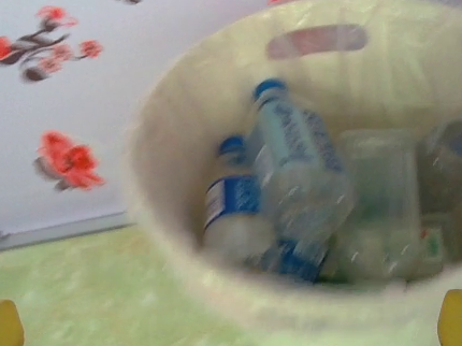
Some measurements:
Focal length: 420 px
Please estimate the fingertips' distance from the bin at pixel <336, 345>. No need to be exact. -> Around 19 cm
